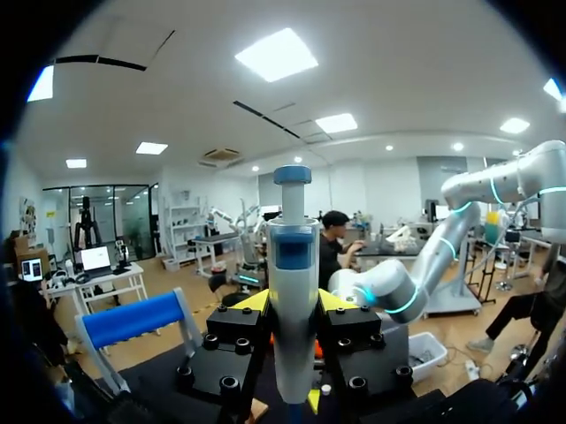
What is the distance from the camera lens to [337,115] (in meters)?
2.51

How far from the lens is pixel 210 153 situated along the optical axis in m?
3.77

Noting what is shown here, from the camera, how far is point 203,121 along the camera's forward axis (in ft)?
7.72

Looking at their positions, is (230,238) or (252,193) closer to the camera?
(230,238)

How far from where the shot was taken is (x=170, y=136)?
8.326 feet

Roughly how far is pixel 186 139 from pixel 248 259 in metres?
2.47

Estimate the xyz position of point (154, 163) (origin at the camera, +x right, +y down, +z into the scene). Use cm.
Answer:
(-346.6, -144.4, 363.6)

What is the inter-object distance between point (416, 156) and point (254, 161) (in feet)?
14.42

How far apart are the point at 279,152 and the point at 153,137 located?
2.76 metres

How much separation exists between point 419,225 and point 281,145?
3780mm

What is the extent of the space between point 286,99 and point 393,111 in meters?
1.67

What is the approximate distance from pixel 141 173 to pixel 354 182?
6245mm

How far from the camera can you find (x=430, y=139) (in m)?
2.89

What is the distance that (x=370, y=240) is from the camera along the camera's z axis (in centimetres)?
216.8

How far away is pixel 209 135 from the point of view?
2869 mm

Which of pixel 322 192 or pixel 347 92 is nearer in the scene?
pixel 347 92

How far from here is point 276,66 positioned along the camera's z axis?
1.34 meters

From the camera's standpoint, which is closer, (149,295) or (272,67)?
(272,67)

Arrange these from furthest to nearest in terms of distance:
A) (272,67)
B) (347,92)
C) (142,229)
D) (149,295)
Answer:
(142,229), (149,295), (347,92), (272,67)

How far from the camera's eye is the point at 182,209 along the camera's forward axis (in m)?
4.31

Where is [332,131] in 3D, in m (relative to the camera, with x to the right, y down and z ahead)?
(0.746, -1.646, 3.103)

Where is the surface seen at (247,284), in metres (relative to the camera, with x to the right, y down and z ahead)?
(-0.704, 1.002, 2.775)

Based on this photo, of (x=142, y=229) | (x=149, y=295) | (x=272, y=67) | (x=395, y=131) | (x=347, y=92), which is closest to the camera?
(x=272, y=67)
